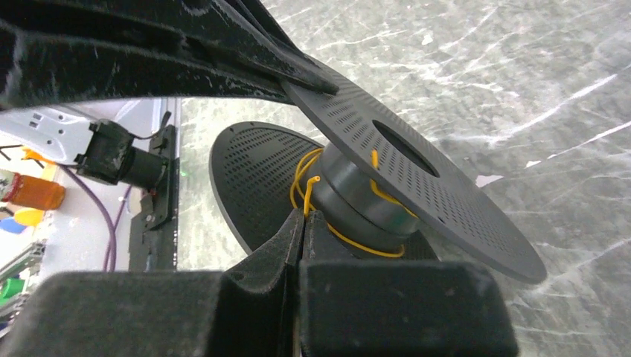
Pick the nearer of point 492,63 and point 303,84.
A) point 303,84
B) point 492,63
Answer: A
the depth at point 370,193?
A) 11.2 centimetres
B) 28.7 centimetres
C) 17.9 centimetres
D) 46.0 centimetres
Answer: C
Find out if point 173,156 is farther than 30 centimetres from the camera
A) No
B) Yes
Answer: B
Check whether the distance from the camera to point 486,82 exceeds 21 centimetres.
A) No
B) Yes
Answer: B
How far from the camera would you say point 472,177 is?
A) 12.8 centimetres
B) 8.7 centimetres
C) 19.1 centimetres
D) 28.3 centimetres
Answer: D
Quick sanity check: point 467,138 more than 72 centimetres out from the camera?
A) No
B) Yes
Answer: A
